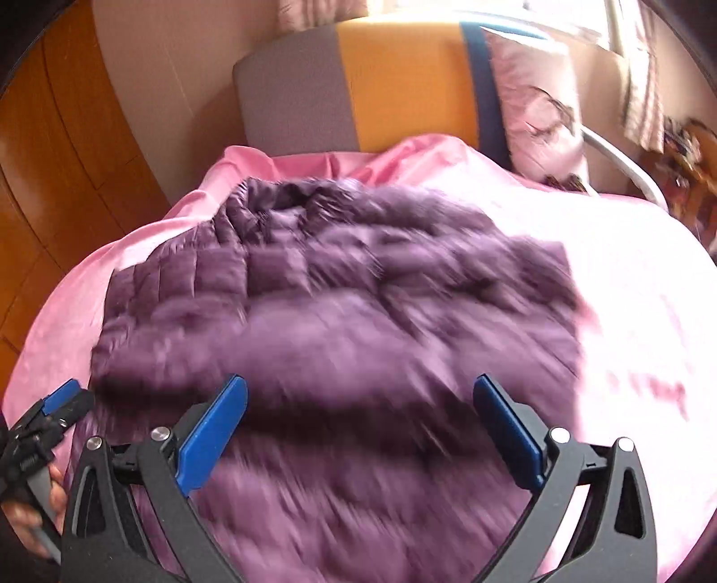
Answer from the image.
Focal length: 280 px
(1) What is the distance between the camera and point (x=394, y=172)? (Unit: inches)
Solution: 26.8
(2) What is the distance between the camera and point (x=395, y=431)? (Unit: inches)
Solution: 4.8
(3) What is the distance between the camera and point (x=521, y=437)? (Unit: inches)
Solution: 2.7
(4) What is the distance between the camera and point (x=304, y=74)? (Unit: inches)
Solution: 24.6
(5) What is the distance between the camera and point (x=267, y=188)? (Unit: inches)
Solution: 10.7
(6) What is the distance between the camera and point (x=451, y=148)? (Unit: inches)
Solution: 24.8
